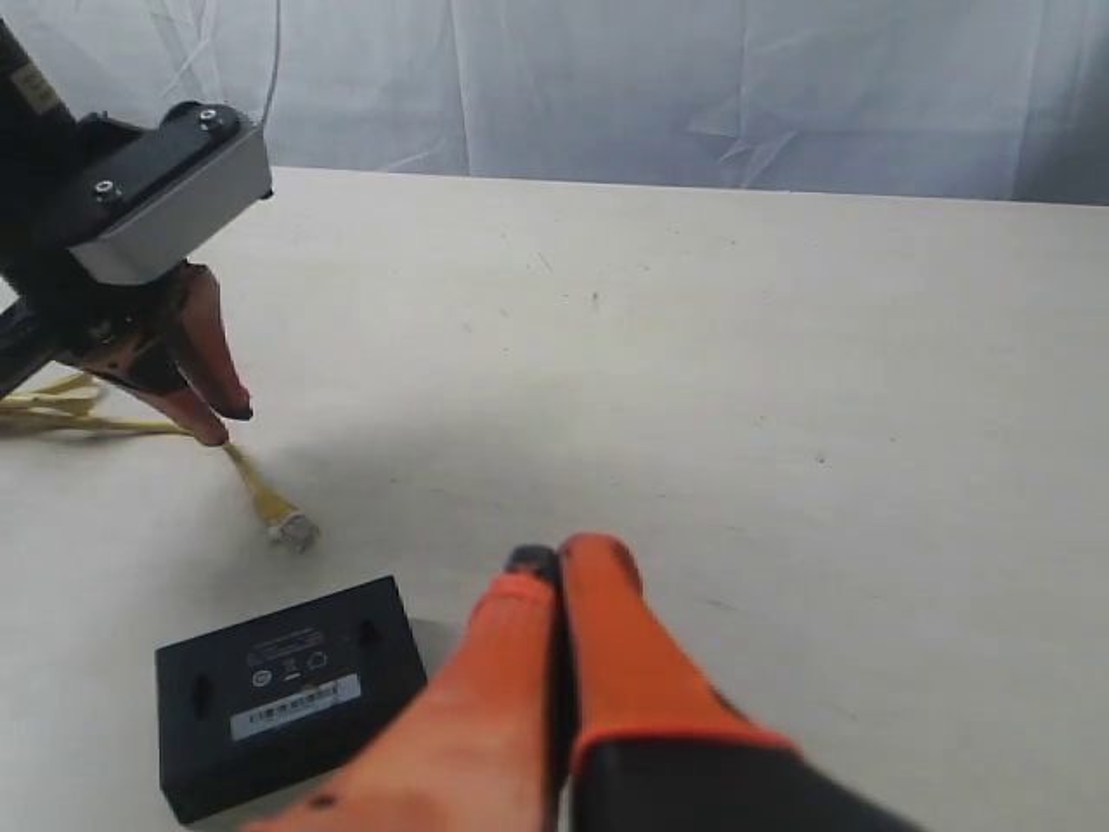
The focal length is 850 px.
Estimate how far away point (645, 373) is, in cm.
46.5
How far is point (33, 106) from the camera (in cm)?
25.9
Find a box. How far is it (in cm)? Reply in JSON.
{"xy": [286, 695], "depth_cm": 28.0}
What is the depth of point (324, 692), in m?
0.280
